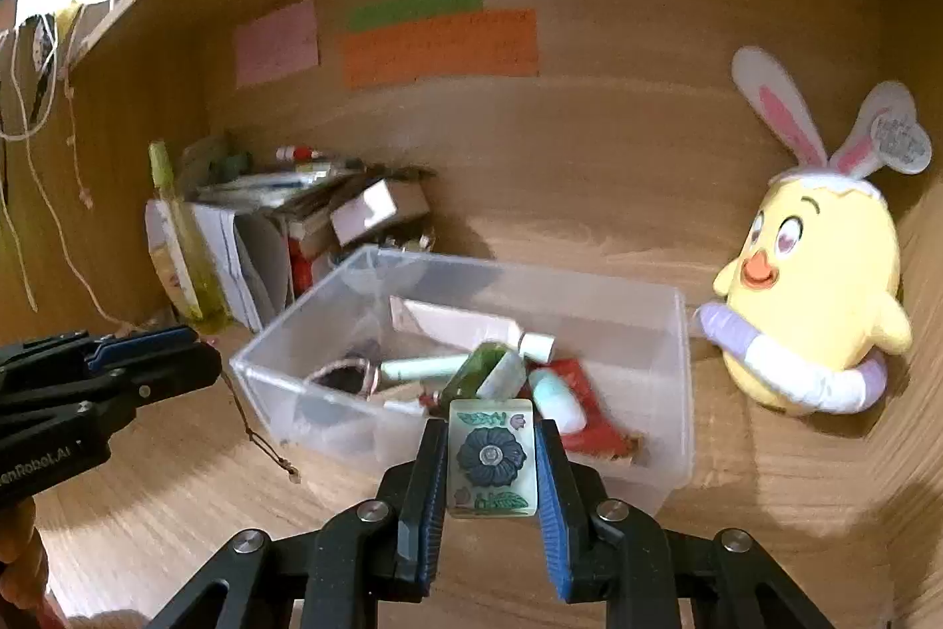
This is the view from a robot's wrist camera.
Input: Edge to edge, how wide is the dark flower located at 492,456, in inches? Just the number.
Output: 0.8
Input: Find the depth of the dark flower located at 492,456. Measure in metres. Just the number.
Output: 0.111
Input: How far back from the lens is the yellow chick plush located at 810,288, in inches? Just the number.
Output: 7.6
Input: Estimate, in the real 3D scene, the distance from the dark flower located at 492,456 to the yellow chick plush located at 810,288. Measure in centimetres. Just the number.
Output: 22.0
